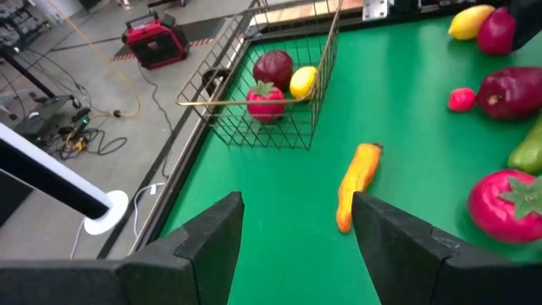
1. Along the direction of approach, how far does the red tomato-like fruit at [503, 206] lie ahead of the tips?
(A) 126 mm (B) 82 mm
A
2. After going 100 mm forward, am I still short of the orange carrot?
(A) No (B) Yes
B
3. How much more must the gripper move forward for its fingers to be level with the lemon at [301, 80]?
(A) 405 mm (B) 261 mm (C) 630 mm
A
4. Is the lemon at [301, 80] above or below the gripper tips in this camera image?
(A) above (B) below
A
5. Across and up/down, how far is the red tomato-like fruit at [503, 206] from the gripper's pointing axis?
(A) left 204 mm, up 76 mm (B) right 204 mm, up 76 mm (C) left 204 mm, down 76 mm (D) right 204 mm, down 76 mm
D
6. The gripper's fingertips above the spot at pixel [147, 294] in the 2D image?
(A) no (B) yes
B
